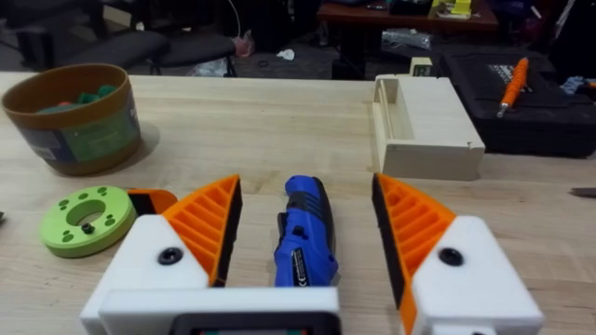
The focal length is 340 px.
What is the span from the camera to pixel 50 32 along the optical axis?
1.54 metres

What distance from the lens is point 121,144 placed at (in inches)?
17.34

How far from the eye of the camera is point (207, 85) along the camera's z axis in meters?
0.64

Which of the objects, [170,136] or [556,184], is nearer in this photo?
[556,184]

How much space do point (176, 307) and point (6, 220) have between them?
41.4 centimetres

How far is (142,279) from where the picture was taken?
0.11 metres

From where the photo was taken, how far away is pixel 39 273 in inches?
12.93

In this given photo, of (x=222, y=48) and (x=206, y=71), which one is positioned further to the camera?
(x=206, y=71)

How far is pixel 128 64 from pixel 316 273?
1.79 metres

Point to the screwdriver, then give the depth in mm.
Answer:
[304, 232], 314 mm

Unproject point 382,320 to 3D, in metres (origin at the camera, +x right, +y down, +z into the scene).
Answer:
(0.068, 0.135, 0.288)

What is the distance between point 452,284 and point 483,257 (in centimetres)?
1.9

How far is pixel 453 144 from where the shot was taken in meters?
0.40

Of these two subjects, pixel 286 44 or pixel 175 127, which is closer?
pixel 175 127

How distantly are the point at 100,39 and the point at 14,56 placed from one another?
1961 mm

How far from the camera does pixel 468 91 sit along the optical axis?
1.595 feet

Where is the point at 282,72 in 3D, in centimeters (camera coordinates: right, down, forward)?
(-16.0, -73.7, 279.3)

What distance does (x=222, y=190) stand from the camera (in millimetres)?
163
